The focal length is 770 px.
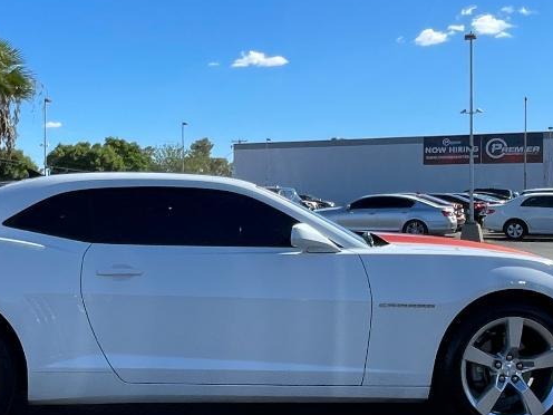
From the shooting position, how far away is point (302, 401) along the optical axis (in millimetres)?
4338

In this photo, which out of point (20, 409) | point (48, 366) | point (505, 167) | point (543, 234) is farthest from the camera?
point (505, 167)

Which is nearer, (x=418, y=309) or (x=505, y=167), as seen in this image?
(x=418, y=309)

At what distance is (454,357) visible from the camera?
176 inches

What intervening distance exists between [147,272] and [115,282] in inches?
7.2

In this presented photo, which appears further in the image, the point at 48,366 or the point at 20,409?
the point at 20,409

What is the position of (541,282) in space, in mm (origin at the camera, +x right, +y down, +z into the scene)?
(1468, 422, 4606)

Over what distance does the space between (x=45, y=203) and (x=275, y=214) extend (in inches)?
52.1

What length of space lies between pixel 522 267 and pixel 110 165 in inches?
2393

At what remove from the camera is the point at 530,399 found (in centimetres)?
461

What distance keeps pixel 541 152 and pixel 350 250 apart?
50977mm

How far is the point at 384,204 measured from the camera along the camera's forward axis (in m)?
22.6

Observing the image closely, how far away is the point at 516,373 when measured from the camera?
4617 mm

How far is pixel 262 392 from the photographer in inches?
167

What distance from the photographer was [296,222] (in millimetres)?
4441

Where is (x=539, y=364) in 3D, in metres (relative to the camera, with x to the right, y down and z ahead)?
(1.46, 0.88, 4.63)

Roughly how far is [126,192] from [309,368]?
142 centimetres

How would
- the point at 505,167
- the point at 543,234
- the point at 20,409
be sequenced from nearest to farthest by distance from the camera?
1. the point at 20,409
2. the point at 543,234
3. the point at 505,167

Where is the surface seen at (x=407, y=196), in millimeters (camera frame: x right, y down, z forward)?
(3620, -303, 22498)

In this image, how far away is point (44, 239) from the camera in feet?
13.7

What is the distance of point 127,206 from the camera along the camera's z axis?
4334 mm

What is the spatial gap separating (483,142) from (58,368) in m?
52.1

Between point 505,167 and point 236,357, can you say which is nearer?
point 236,357
